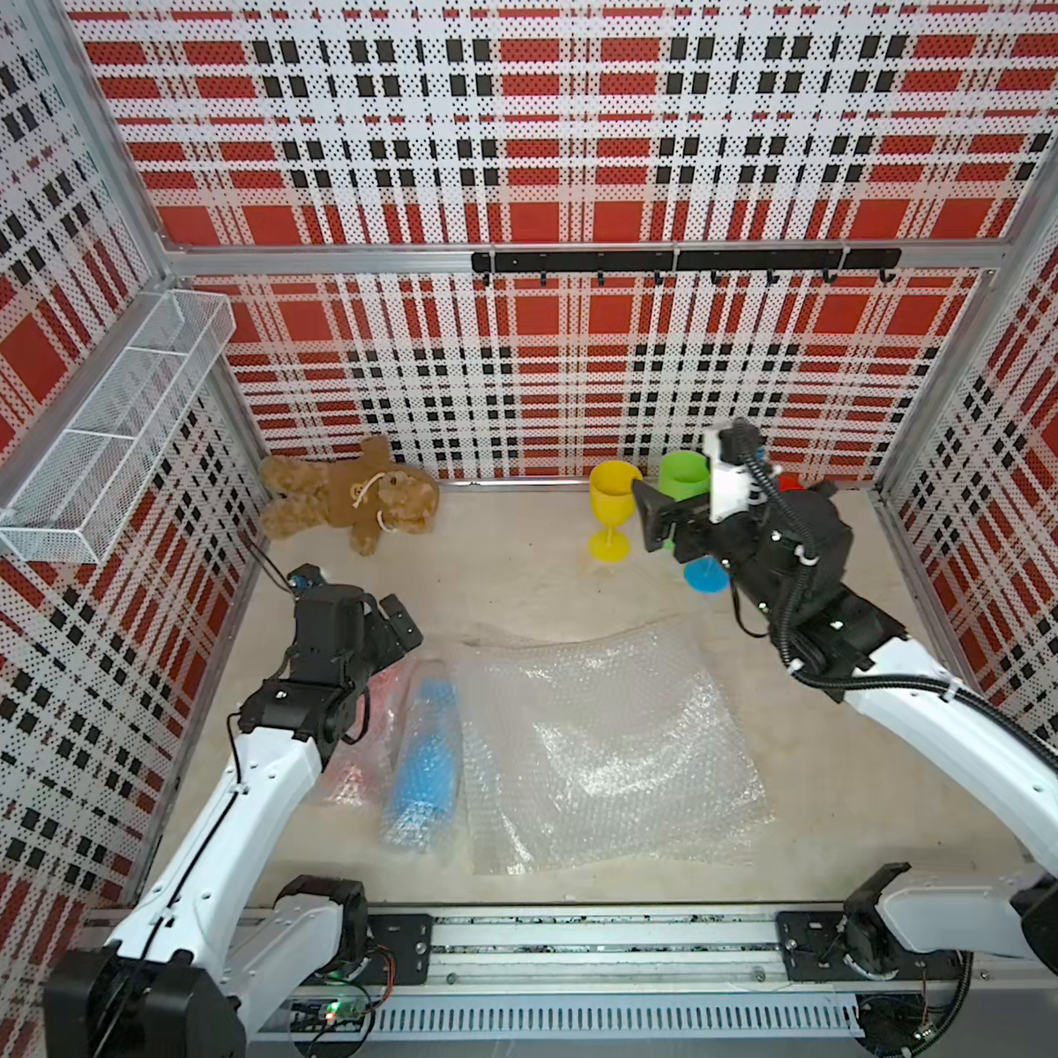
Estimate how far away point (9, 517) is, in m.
0.630
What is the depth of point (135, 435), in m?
0.711
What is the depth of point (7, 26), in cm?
67.8
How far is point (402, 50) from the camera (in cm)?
74.1
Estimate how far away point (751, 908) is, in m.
0.785
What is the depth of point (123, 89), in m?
0.765
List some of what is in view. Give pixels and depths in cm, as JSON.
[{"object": "black hook rail", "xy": [715, 261], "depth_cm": 90.1}, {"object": "white wire mesh basket", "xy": [61, 506], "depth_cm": 69.7}, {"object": "brown teddy bear", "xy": [368, 495], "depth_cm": 111.5}]
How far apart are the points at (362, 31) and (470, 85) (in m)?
0.126
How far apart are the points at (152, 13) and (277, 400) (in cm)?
53.2
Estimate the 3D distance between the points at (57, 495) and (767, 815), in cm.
90.0
